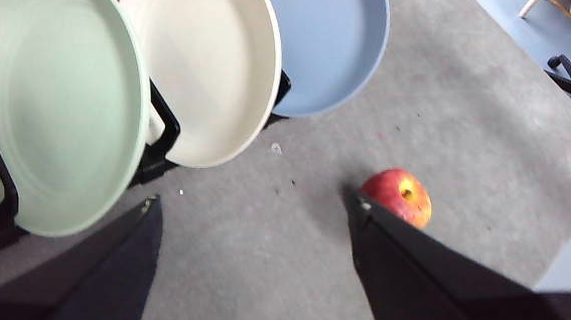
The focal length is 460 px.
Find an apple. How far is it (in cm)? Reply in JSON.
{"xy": [393, 188], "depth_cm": 47.5}
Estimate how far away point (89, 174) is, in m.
0.35
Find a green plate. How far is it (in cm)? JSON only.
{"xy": [57, 75], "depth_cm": 37.1}
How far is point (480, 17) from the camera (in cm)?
87.1
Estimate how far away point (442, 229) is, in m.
0.55
